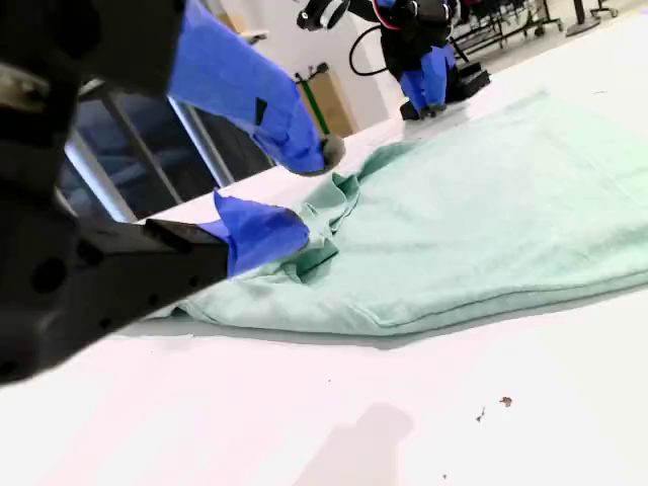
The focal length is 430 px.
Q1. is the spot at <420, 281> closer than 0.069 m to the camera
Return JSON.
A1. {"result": false}

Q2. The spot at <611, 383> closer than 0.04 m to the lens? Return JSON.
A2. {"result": false}

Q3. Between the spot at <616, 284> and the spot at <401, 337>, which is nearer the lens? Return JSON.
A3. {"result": "spot at <616, 284>"}

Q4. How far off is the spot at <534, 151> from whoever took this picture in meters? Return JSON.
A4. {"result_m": 0.242}

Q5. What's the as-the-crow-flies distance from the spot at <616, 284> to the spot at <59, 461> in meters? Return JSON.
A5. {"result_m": 0.206}

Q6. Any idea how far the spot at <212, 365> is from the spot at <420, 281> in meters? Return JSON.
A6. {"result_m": 0.098}

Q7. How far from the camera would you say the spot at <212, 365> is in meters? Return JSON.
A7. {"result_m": 0.189}

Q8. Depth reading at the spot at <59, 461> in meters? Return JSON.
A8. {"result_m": 0.170}

